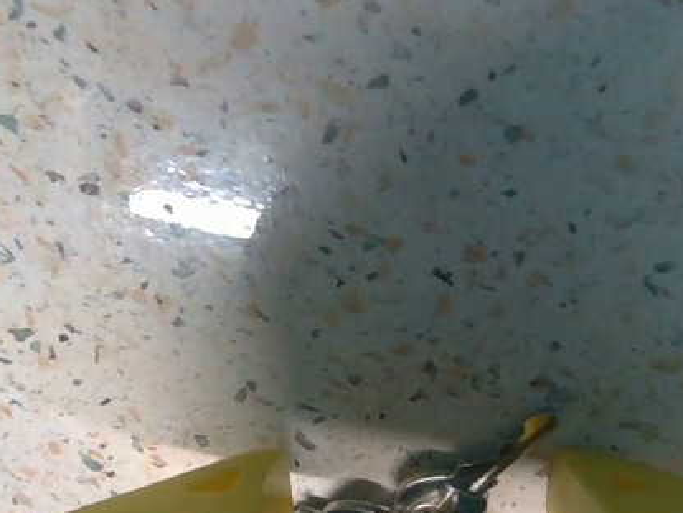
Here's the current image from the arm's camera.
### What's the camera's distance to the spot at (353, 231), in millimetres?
80

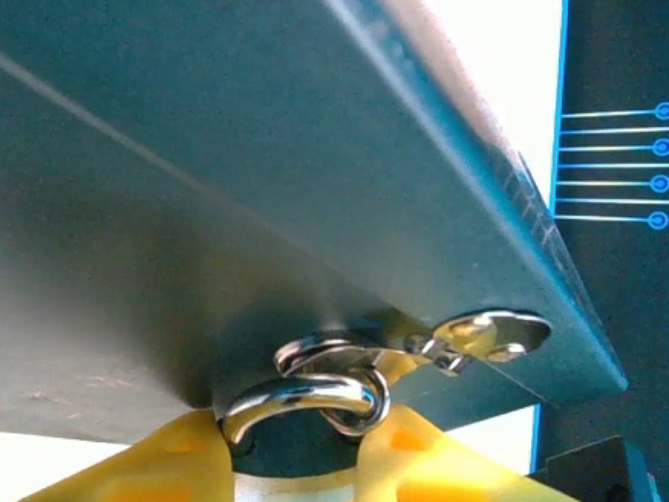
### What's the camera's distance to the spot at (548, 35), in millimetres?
566

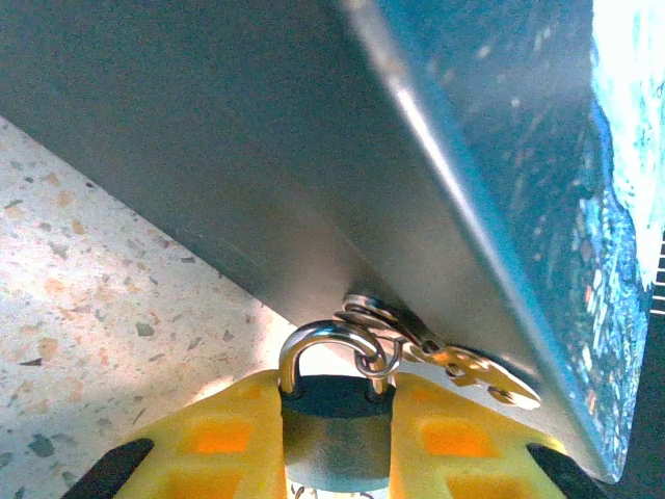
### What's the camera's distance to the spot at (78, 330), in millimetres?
78

